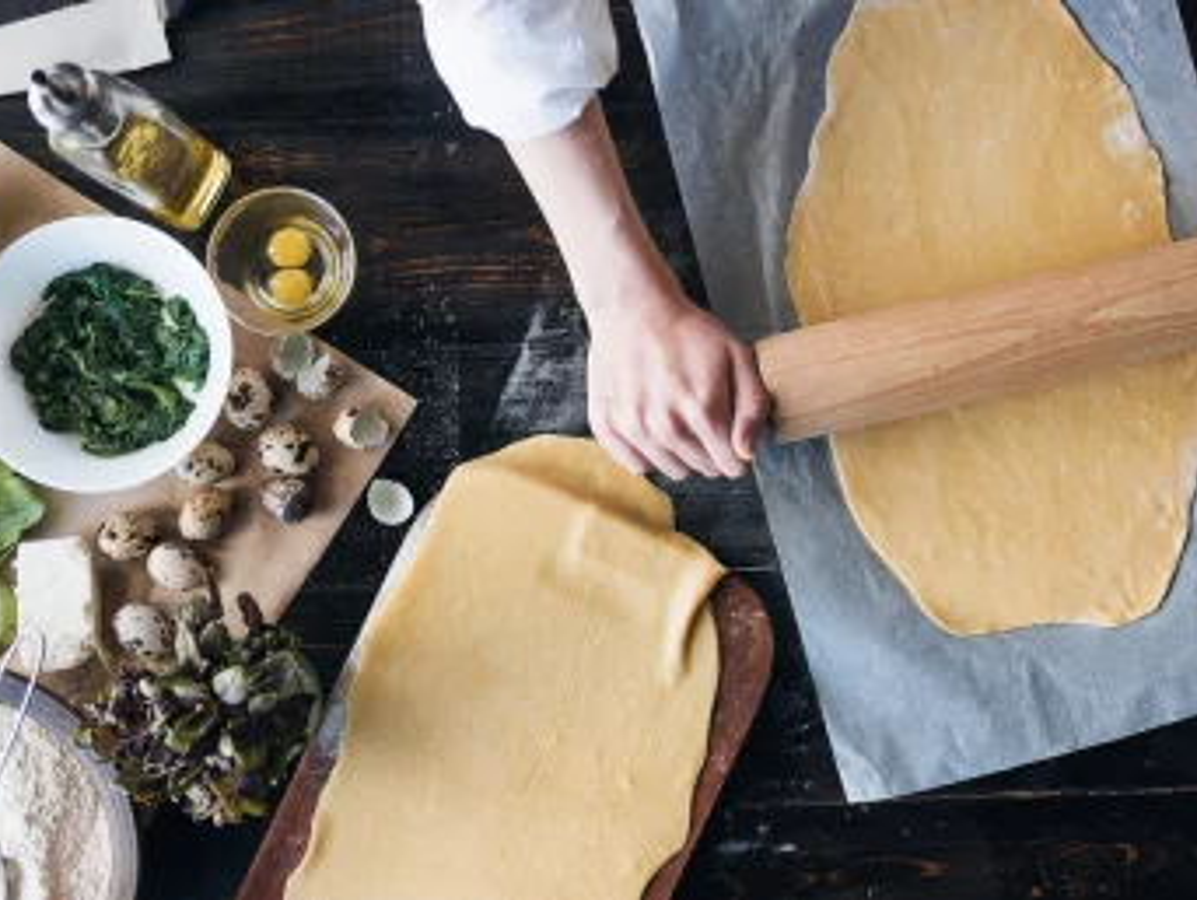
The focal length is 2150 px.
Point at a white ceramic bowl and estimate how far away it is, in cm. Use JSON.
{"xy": [22, 306], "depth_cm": 111.7}
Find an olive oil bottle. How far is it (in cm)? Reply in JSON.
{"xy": [131, 141], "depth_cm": 110.0}
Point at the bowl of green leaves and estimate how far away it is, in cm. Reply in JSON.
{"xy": [92, 355], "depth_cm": 111.7}
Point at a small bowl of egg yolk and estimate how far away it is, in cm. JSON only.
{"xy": [281, 260], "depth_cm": 115.5}
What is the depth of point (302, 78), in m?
1.168
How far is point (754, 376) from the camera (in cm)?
107.3
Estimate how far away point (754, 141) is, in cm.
114.4
